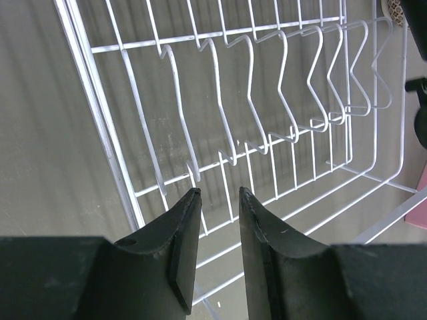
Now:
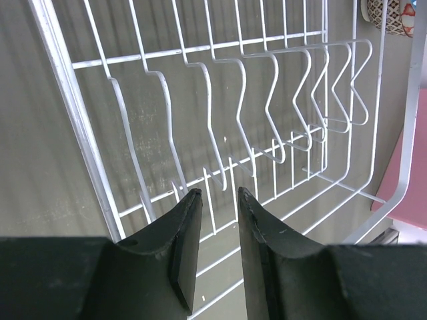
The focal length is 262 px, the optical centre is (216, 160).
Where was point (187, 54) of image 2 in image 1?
[200, 39]
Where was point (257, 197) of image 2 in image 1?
[276, 186]
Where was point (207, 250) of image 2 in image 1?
[226, 238]
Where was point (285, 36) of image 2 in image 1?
[300, 22]
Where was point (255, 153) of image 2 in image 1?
[273, 139]
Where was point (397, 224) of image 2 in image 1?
out of view
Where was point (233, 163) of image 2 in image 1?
[250, 148]
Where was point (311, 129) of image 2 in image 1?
[333, 117]
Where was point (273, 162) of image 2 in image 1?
[293, 151]
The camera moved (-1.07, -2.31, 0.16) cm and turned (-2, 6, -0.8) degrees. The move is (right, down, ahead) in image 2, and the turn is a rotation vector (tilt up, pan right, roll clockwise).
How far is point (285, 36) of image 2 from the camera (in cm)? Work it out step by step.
In image 1: (300, 22)
Lens distortion: small
With the camera's turn undone = (300, 22) rotated by (2, -6, 0.8) degrees = (274, 15)
Shift in y = 15 - 36 = -21 px
Pixels from centre = 15 - 160 = -145 px
Depth = (focal length · move down - pixels from centre · move ahead) / shift = (262 · (-2.31) - (-145) · 0.16) / (-21) = (-605.22 - (-23.2)) / (-21) = -582.02 / (-21) = 27.7 cm
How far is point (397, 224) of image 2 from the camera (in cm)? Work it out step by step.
In image 1: out of view, so can't triangulate
Estimated depth ≈ 65.7 cm
